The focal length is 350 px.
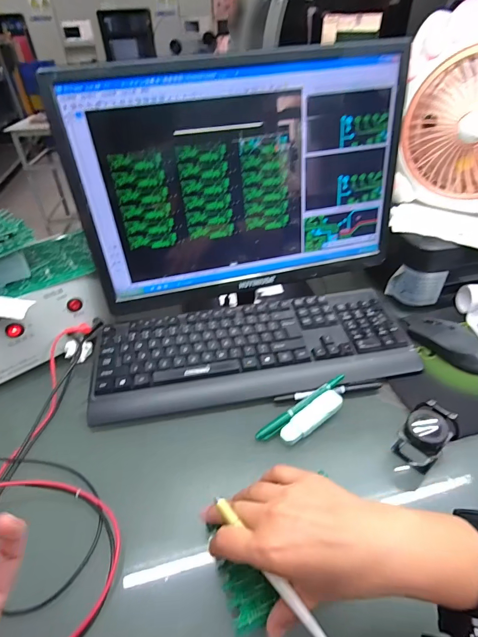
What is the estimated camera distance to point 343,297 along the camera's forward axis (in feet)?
1.848

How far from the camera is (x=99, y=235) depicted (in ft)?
1.517

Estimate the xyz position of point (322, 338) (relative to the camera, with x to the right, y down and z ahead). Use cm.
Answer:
(11.8, 2.8, 50.3)

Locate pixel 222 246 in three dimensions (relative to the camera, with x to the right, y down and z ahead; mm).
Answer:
(-40, -170, 834)

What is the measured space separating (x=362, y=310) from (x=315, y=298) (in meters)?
0.072

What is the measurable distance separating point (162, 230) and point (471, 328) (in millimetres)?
494

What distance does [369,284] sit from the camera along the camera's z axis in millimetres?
663

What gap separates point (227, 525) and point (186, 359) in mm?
235

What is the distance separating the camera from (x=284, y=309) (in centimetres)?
54.5

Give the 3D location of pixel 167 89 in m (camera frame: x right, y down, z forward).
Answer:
(-0.082, -0.260, 0.402)

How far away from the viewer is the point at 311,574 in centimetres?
23.7

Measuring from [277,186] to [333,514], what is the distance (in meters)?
0.398

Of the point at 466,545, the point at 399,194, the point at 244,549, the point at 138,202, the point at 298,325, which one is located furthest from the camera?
the point at 399,194

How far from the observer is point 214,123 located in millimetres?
1006

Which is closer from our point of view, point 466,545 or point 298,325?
point 466,545

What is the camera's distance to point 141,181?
0.443 meters

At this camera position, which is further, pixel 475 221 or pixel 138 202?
pixel 475 221

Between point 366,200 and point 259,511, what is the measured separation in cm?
44.6

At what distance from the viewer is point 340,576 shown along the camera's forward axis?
232 mm

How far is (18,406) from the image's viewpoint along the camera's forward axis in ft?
1.761

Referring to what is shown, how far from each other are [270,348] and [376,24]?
255.1 centimetres

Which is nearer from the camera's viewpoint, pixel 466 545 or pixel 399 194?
pixel 466 545

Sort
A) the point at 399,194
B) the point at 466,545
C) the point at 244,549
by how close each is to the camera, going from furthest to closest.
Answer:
1. the point at 399,194
2. the point at 244,549
3. the point at 466,545
